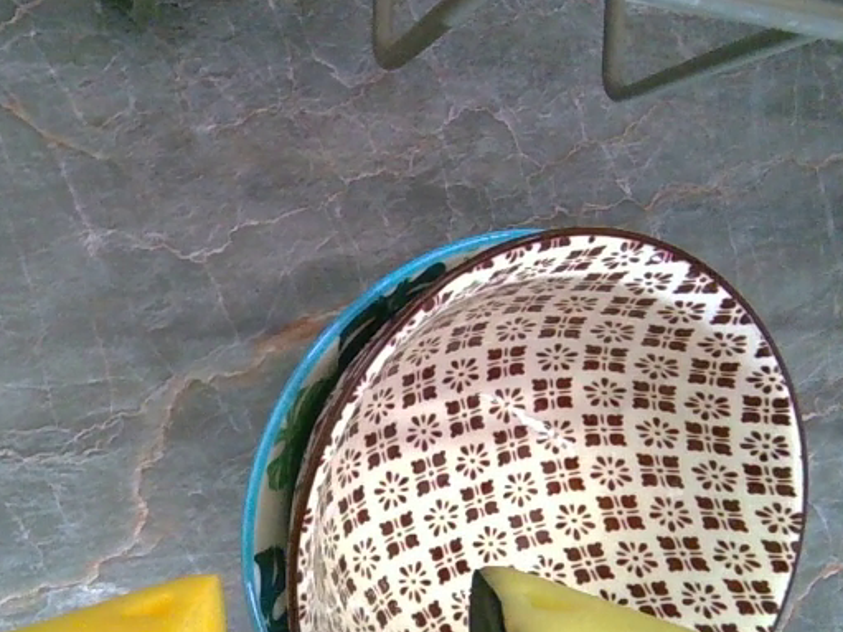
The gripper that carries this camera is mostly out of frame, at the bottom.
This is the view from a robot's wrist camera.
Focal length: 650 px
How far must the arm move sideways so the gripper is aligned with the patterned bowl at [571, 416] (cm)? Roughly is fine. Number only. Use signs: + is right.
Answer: 6
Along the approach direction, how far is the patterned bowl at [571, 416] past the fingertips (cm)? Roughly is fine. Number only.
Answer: 8
